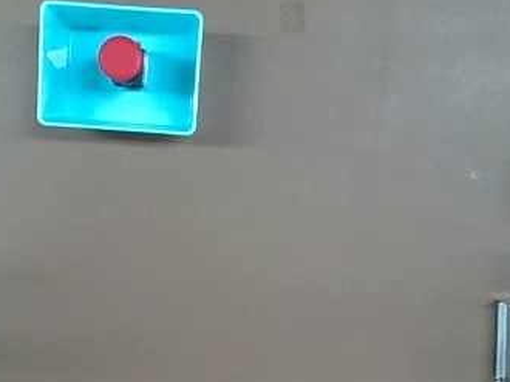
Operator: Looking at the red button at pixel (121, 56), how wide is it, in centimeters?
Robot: The red button at pixel (121, 56): about 4.1cm.
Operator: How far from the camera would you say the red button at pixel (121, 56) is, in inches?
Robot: Around 20.8in.
